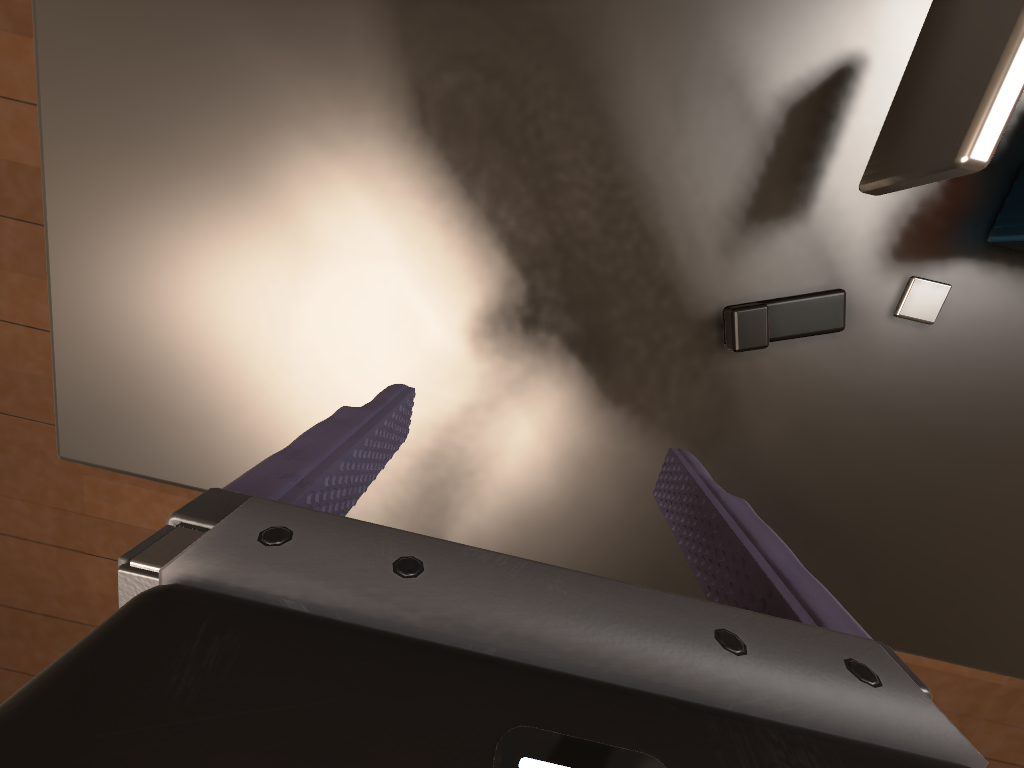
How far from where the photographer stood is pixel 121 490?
4.152 feet

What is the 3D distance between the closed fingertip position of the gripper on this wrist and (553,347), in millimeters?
117

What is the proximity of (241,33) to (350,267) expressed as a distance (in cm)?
14.5

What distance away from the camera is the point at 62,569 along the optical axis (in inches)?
53.10

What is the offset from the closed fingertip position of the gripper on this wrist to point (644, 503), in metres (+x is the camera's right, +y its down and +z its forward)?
(0.088, 0.063, 0.129)

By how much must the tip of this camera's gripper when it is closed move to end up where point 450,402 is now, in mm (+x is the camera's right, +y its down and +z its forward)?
(-55, -12, 118)

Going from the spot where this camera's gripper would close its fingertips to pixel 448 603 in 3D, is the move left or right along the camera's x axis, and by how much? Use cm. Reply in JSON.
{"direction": "left", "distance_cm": 1.9}

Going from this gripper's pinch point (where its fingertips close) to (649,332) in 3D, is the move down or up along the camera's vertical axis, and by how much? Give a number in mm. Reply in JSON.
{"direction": "up", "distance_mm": 60}

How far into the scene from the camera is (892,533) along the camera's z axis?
309mm

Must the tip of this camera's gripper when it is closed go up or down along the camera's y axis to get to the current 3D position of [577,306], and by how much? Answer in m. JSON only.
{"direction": "up", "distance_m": 0.077}

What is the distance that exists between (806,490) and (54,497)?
1901mm

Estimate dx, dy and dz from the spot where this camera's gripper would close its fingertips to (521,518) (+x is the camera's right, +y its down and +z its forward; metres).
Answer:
(-0.003, 0.077, 0.138)

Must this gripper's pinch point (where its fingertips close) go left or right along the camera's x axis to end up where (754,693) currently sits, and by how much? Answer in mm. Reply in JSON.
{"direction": "right", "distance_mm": 22}

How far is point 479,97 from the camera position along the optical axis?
0.832 feet

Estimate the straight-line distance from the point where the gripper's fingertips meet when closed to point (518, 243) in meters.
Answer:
0.147

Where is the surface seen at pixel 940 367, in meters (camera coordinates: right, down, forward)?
(0.283, -0.011, 0.278)

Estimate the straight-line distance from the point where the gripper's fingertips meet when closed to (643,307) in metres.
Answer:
0.144

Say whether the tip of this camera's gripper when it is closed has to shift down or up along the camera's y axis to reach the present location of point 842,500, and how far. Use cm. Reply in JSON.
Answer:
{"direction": "down", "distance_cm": 5.9}

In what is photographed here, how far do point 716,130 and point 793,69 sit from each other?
50 millimetres

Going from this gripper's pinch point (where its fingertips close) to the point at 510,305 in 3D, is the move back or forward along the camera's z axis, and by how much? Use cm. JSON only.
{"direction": "forward", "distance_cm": 9.9}
